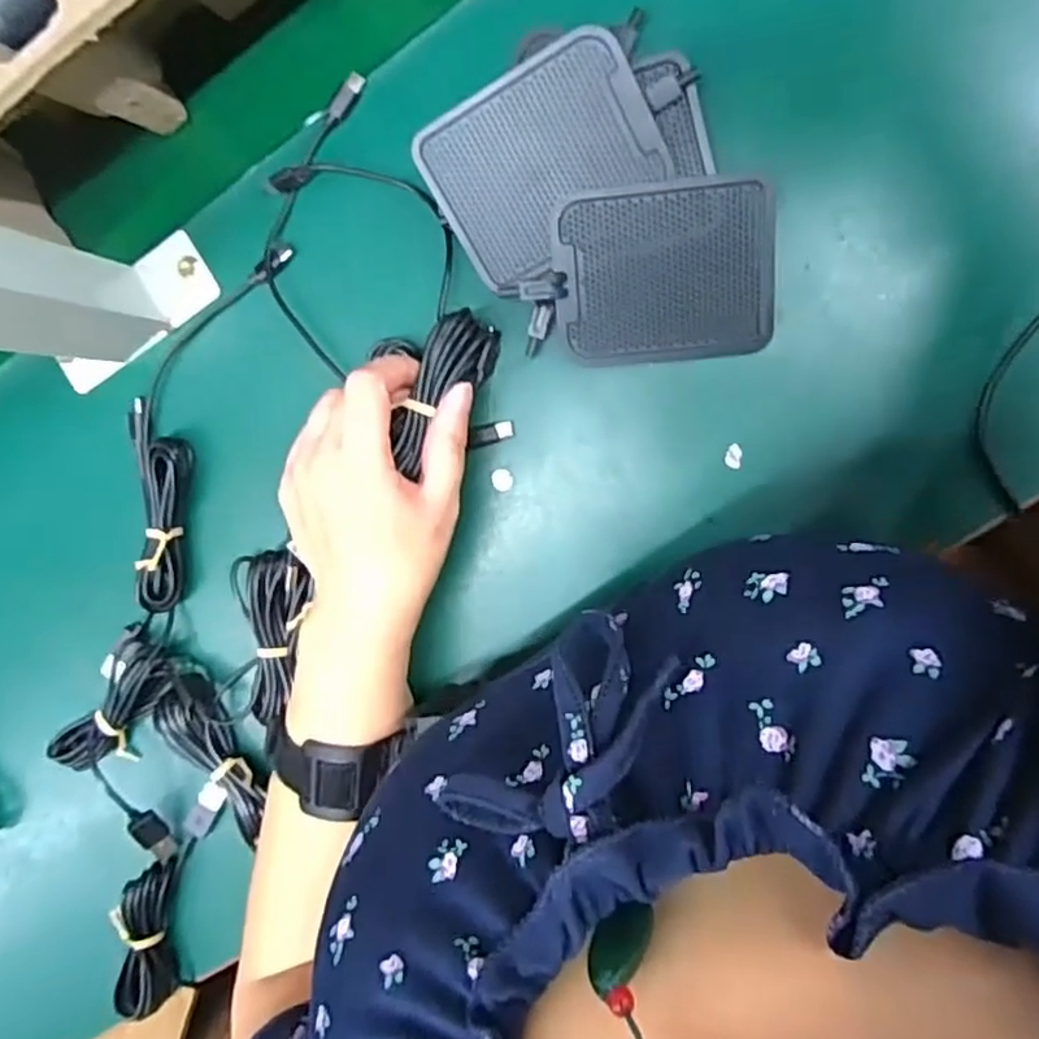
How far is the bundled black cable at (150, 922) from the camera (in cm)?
44.0
